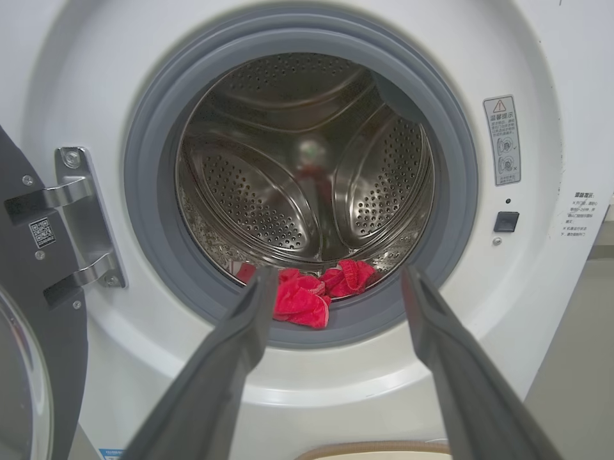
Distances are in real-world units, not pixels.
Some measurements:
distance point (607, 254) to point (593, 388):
774 mm
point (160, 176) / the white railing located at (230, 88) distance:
not in frame
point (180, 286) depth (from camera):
333 mm
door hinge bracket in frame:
YES
